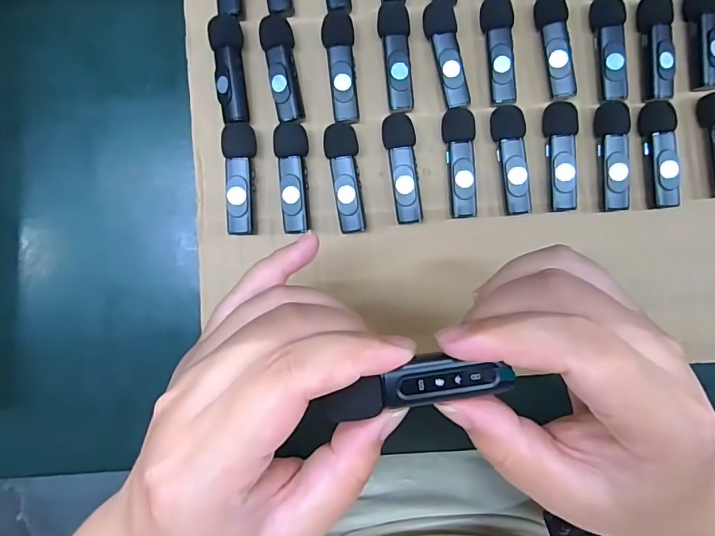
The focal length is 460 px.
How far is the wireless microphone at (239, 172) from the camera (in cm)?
27.5
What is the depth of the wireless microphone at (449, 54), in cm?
28.0
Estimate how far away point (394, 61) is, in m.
0.271
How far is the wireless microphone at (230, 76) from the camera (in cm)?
27.6
